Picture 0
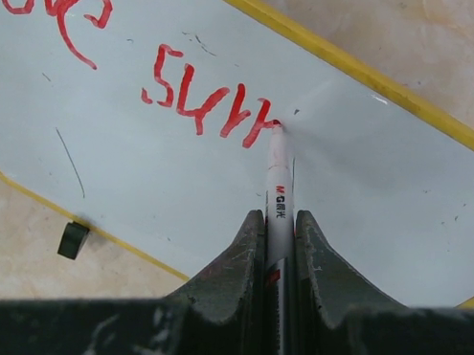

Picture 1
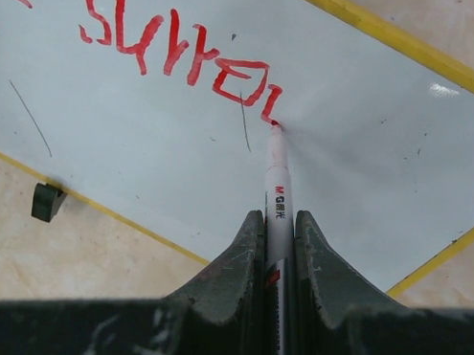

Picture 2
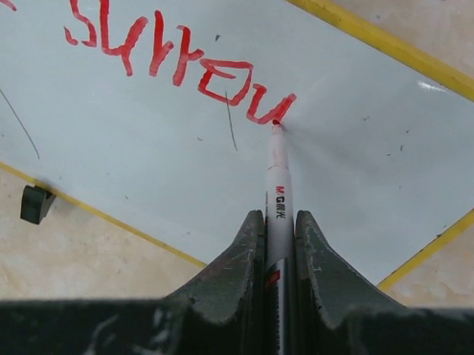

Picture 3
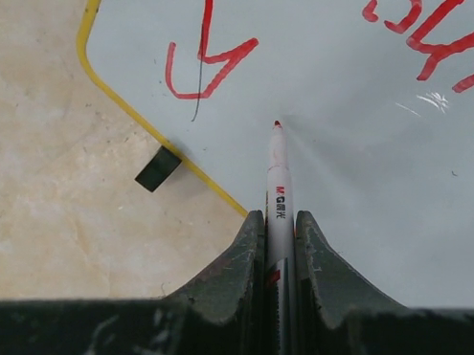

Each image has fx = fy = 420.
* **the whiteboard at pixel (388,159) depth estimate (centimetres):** 17
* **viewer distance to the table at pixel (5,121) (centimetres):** 27
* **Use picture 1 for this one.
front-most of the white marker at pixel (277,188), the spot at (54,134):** white marker at pixel (277,188)
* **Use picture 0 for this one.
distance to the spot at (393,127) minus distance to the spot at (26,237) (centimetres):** -18
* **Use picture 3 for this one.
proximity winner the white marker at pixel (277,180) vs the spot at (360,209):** white marker at pixel (277,180)
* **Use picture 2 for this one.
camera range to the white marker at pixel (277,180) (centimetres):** 14
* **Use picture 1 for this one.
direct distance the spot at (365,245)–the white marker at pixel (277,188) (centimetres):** 10
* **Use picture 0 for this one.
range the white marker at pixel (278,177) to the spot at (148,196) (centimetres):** 14
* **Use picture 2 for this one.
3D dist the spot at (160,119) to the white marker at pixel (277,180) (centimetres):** 9
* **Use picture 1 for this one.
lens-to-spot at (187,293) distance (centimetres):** 8
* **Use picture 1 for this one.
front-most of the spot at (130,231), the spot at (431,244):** spot at (431,244)
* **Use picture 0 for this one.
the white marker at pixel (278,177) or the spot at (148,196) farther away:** spot at (148,196)
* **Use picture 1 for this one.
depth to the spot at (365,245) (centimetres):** 22
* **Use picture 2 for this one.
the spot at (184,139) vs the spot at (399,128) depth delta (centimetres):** 6
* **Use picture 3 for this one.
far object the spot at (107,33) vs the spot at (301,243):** spot at (107,33)
